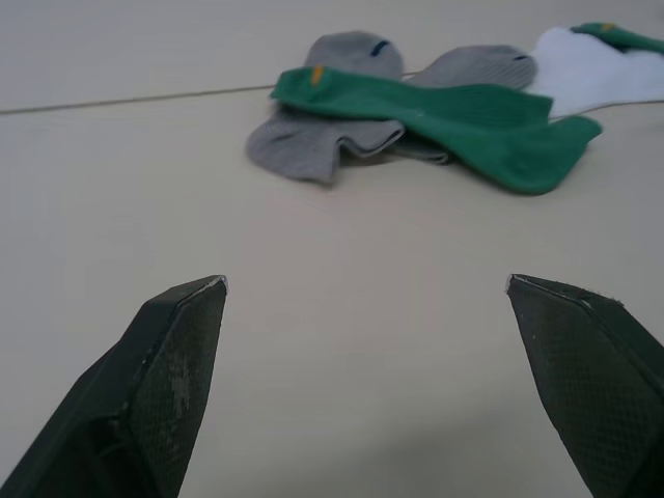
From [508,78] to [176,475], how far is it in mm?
354

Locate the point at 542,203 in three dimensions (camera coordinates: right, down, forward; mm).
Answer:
(121, -25, 234)

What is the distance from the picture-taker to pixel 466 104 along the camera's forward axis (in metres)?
0.280

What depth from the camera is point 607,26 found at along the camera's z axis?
0.386 metres

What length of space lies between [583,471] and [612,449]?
0.037 ft

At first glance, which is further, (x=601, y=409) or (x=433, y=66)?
(x=433, y=66)

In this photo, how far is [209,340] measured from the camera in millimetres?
90

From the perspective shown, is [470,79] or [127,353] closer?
[127,353]

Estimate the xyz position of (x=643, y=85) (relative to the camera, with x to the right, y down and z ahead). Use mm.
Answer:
(264, -137, 340)

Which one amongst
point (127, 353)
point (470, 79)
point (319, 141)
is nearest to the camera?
point (127, 353)

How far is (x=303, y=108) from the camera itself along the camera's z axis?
275 mm

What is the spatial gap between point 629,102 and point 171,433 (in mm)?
399

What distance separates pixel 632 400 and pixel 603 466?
0.60 inches

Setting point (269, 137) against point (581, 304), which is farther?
point (269, 137)

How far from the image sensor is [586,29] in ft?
1.293

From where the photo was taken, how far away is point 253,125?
11.92 inches

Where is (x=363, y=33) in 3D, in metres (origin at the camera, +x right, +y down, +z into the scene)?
(0.028, -0.190, 0.360)

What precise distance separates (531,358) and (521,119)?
22.9cm

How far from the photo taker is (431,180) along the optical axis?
0.820 feet

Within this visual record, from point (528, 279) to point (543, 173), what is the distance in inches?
6.94

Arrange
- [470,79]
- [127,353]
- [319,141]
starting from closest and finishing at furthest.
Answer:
[127,353]
[319,141]
[470,79]

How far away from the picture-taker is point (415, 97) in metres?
0.284

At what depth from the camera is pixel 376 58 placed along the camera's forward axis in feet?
1.147
